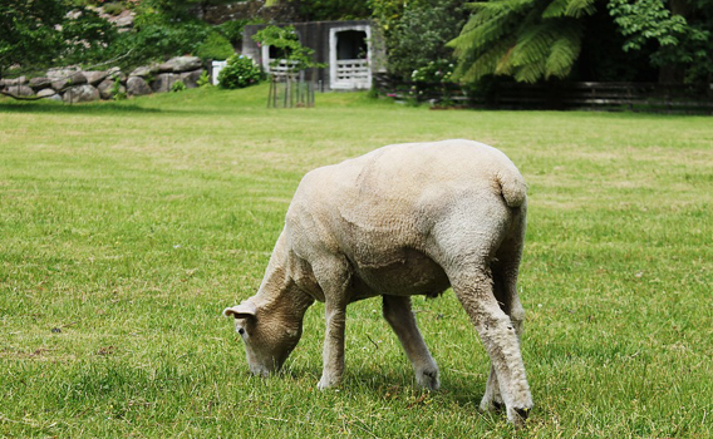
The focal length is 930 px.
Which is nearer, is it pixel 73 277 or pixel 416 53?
pixel 73 277

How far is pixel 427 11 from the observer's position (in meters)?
37.9

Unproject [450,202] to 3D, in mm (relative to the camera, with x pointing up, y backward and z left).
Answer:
(81, -4484, -450)

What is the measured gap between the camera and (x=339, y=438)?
4.31m

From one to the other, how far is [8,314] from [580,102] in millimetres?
30351

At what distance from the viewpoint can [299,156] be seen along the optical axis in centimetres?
1887

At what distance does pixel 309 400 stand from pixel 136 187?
9.94 meters

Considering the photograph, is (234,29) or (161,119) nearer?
(161,119)

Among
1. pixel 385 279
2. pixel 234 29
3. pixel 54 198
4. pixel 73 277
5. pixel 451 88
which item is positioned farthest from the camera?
pixel 234 29

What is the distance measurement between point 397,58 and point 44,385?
35223mm

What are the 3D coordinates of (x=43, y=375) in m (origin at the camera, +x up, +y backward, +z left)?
(-0.90, -5.28, 1.79)

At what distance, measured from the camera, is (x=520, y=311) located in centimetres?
478

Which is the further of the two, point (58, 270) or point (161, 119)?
point (161, 119)

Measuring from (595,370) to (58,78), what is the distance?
1547 inches

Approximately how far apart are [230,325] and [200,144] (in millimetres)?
13464

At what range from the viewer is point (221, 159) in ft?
59.9

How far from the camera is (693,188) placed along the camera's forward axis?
15473 millimetres

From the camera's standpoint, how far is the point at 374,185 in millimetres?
4833

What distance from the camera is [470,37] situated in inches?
1331

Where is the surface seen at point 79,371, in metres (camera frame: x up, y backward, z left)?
(-0.89, -5.38, 1.61)

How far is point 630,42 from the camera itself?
3117 cm

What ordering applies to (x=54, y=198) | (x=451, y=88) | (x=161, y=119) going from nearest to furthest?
(x=54, y=198) < (x=161, y=119) < (x=451, y=88)

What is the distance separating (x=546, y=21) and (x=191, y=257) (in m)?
26.5
